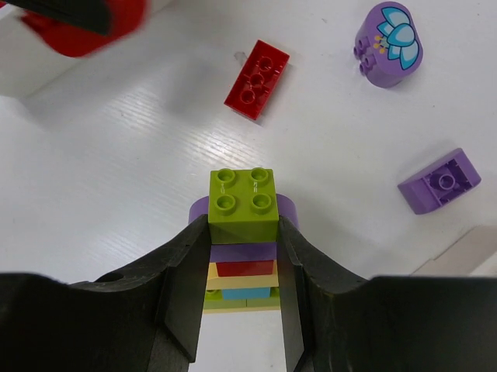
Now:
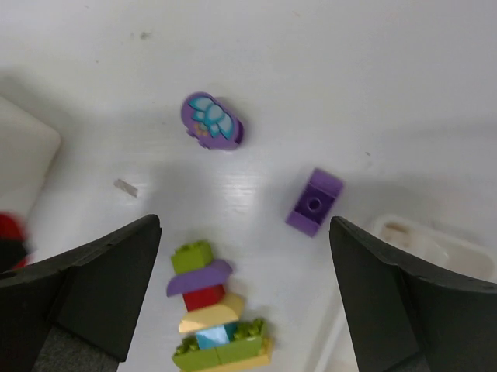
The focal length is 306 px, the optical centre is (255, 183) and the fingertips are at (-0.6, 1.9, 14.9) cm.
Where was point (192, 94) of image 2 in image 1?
[393, 2]
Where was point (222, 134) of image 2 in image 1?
[400, 60]
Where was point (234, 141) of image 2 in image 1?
[405, 75]
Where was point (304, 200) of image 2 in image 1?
[440, 172]
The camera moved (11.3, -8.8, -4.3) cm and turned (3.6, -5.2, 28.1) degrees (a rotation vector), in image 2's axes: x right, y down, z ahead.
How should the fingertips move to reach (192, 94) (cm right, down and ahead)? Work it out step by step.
In image 1: (393, 2)
Lens distortion: small
With the camera's turn undone = (393, 2) rotated by (-3.6, 5.2, -28.1) degrees = (322, -28)
Shift in x = 322 - 192 = 130 px
Pixels from centre = 322 - 255 = 67 px
Depth = (focal length * move right - pixels from centre * move ahead) / shift = (306 * 11.3 - 67 * (-4.3)) / 130 = (3457.8 - (-288.1)) / 130 = 3745.9 / 130 = 28.8 cm
Right of the camera = (x - centre x) * depth / focal length = (192 - 255) * 28.8 / 306 = -5.9 cm
Down from the camera = (y - centre y) * depth / focal length = (94 - 183) * 28.8 / 306 = -8.4 cm
Offset = (right, down, depth) - fingertips = (-5.9, -8.4, 28.8) - (-0.6, 1.9, 14.9) = (-5.3, -10.3, 13.9) cm
Is that point where the fingertips would close? no
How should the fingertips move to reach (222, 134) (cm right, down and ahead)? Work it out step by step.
In image 1: (400, 60)
Lens distortion: small
With the camera's turn undone = (400, 60) rotated by (-3.6, 5.2, -28.1) degrees = (357, 17)
Shift in x = 357 - 222 = 135 px
Pixels from centre = 357 - 255 = 102 px
Depth = (focal length * move right - pixels from centre * move ahead) / shift = (306 * 11.3 - 102 * (-4.3)) / 135 = (3457.8 - (-438.6)) / 135 = 3896.4 / 135 = 28.9 cm
Right of the camera = (x - centre x) * depth / focal length = (222 - 255) * 28.9 / 306 = -3.1 cm
Down from the camera = (y - centre y) * depth / focal length = (134 - 183) * 28.9 / 306 = -4.6 cm
Offset = (right, down, depth) - fingertips = (-3.1, -4.6, 28.9) - (-0.6, 1.9, 14.9) = (-2.5, -6.5, 14.0) cm
Is that point where the fingertips would close? no
